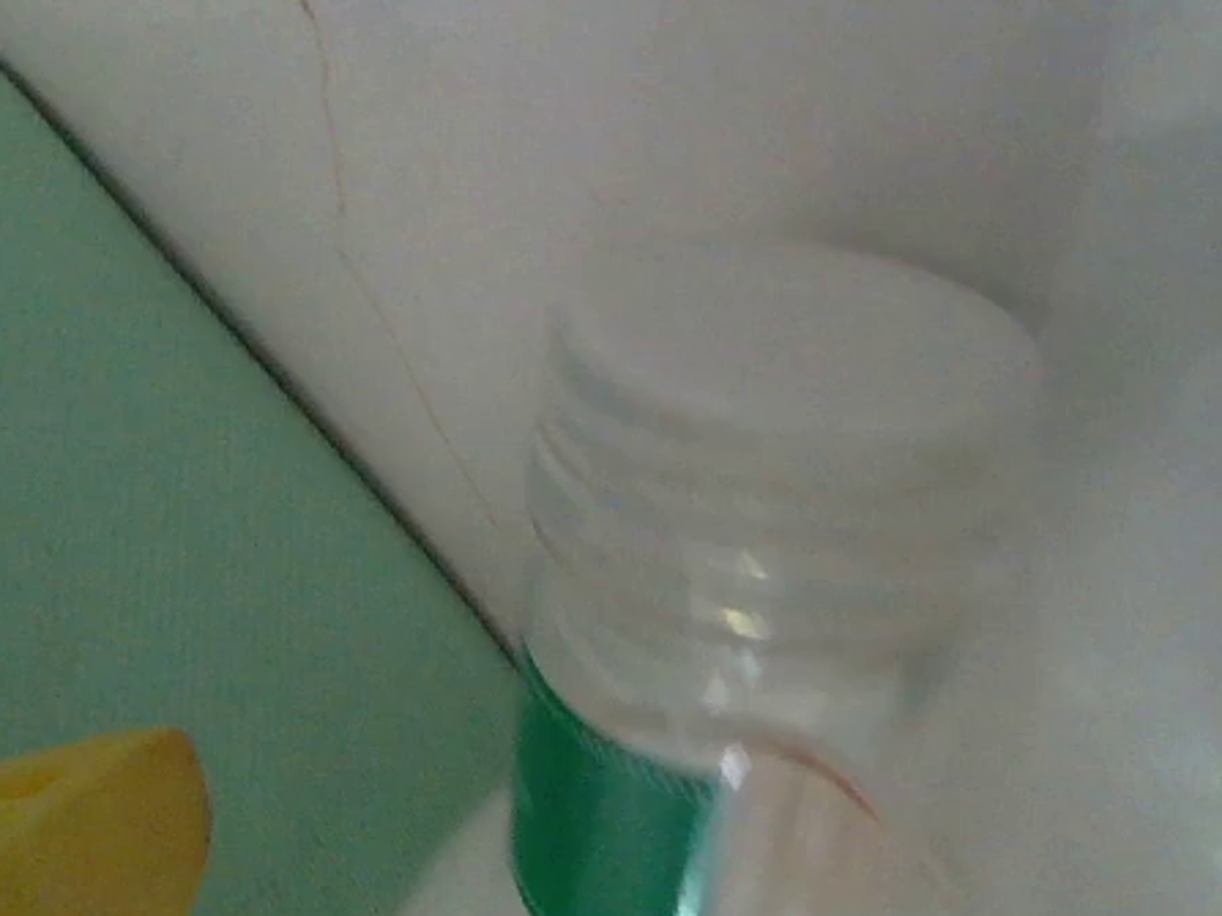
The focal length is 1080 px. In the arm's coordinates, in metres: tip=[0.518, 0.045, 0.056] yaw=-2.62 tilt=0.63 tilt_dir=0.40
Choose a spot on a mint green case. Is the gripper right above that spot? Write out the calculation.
Mint green case: at (102, 529)
Going straight down, the gripper lands at: (729, 788)
Gap right in the image ≈ -0.106 m
Gap up in the image ≈ -0.007 m, ignoring height (the point only appears above the landing spot because of the viewpoint)
Image right, in the arm's axes = (cos(yaw), sin(yaw)) = (cos(-2.62), sin(-2.62)) = (-0.867, -0.498)
Image up, in the arm's axes = (-sin(yaw), cos(yaw)) = (0.498, -0.867)
Move = gap right × image right + gap up × image up = -0.106 × (-0.867, -0.498) + (-0.007) × (0.498, -0.867) = (0.088, 0.059) m
Target = tip + move = (0.518, 0.045) + (0.088, 0.059) = (0.606, 0.104) m
Length of the move = √(0.088² + 0.059²) = 0.106 m
Lined up (within 0.02 m)? 0.106 ≥ 0.02, so no
